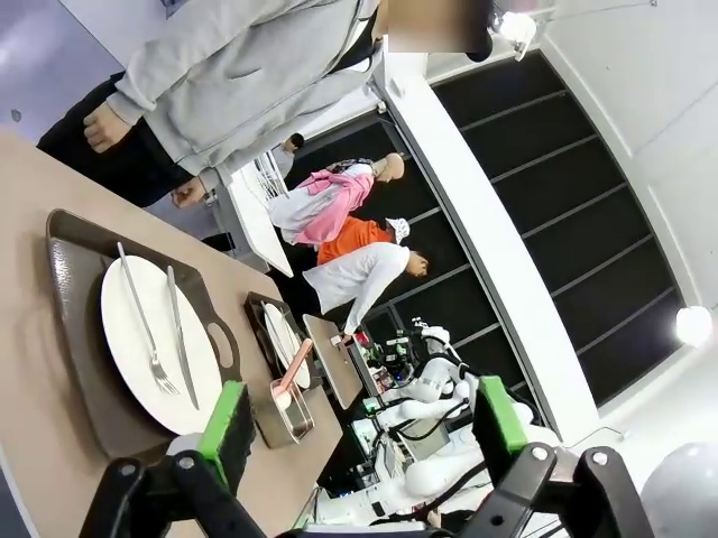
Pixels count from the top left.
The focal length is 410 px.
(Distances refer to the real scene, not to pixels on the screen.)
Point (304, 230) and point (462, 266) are 292 centimeters apart.
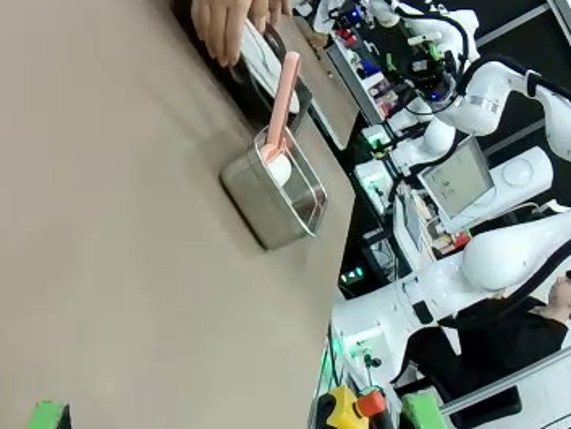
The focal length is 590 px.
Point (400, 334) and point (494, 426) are 237 centimeters apart.
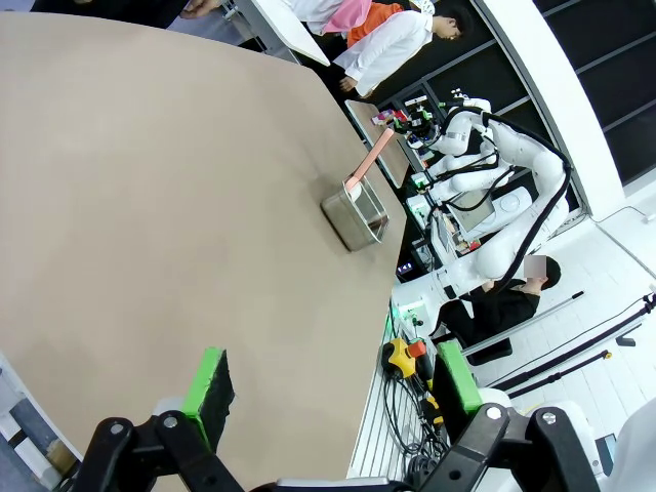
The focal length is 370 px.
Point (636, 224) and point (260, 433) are 474 centimeters apart.
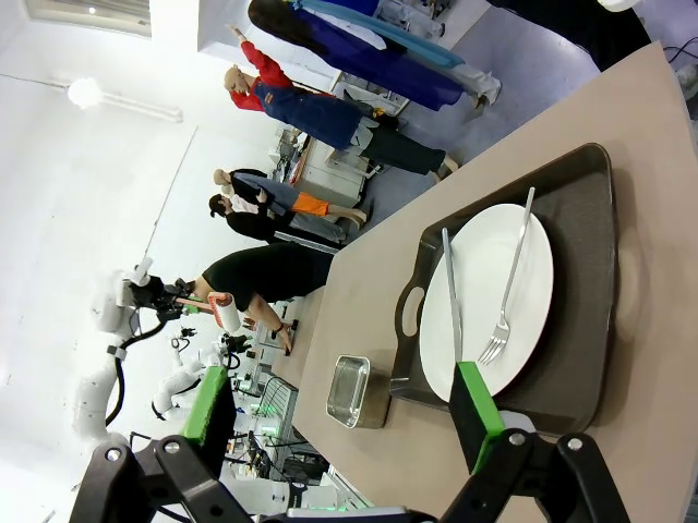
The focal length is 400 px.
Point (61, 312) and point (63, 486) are 225 centimeters apart.
